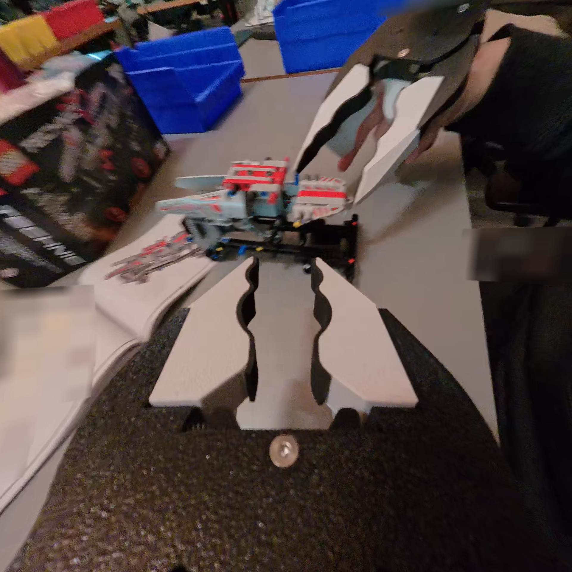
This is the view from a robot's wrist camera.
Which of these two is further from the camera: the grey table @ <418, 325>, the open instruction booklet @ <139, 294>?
That would be the open instruction booklet.
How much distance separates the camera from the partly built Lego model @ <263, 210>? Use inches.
The depth is 8.1 inches.
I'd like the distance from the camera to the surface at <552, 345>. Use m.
Somewhere near 0.173 metres.
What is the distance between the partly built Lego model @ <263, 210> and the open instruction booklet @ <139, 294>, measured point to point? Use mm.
~158 millimetres
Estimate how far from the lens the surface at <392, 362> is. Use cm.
Its depth is about 7.4 centimetres.
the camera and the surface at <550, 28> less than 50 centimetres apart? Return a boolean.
false
